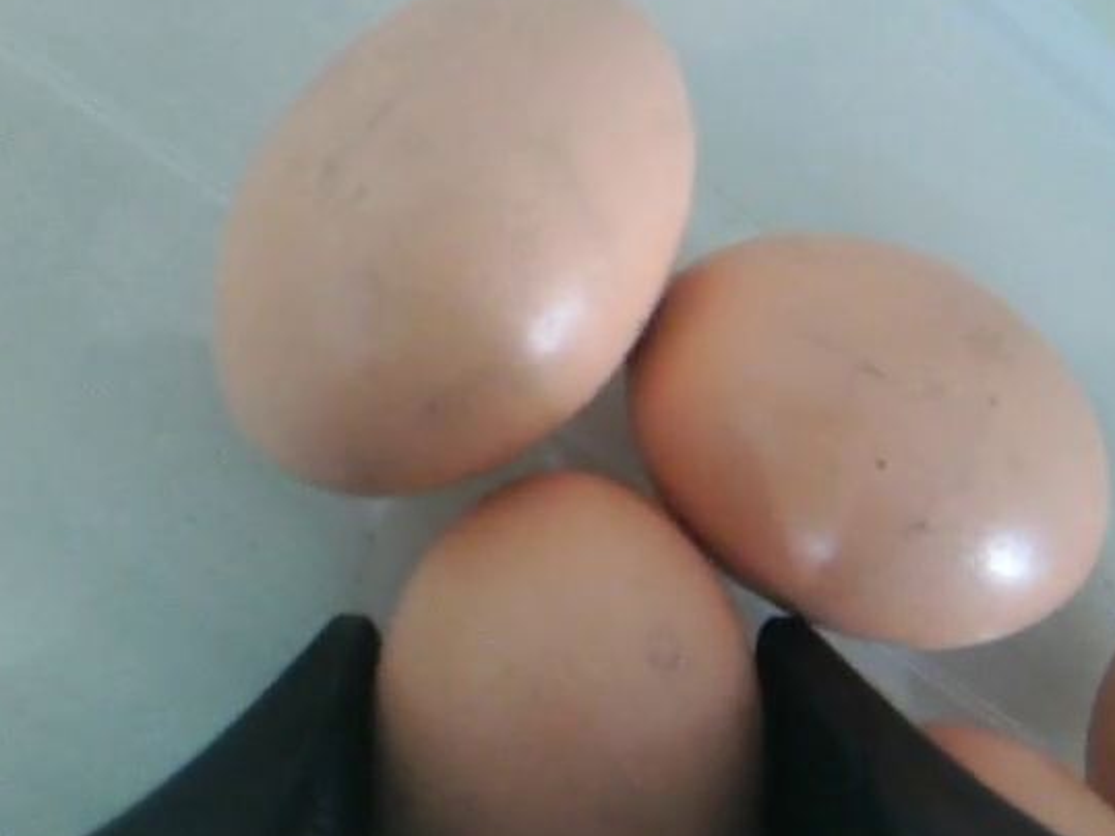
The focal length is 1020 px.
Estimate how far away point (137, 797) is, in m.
0.124
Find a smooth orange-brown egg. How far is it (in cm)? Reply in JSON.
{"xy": [1039, 785], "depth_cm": 10.6}
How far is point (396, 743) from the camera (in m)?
0.098
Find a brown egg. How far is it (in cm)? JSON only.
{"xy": [460, 220], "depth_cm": 9.1}
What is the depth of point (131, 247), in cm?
12.7
